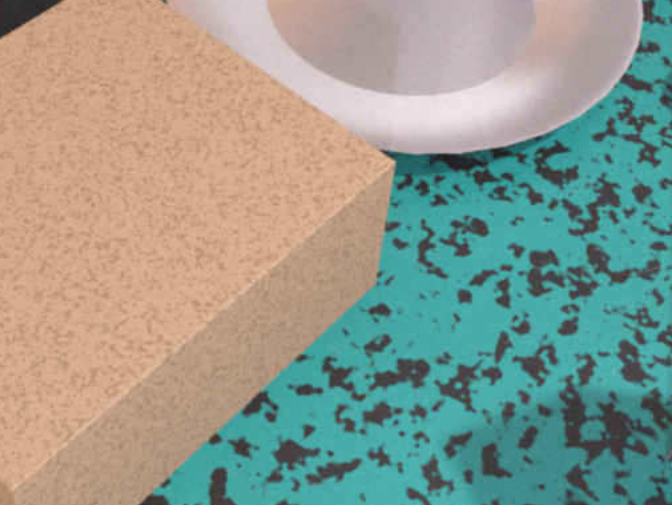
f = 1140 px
- What's the camera depth reading for the spot at pixel x=161, y=455, in inches? Number only.
= 17.7
- What's the camera depth reading for the spot at pixel x=163, y=217, in inches? Number only.
= 17.2
- What's the camera depth reading for the box at x=87, y=260, in inches? Number only.
= 16.7
- What's the camera depth reading for the spot at pixel x=27, y=429, in inches? Number only.
= 15.0
- What's the camera depth reading for the spot at pixel x=435, y=484, in inches? Number only.
= 18.7
- What's the camera depth reading for the spot at pixel x=314, y=9, in inches? Number only.
= 25.1
- Tell me how far into the scene the spot at pixel x=298, y=312 sits, measured from the camera. Give it in inches. Number only.
= 18.8
- For this image, determine the depth of the spot at pixel x=16, y=371. Give it in inches. Number only.
= 15.5
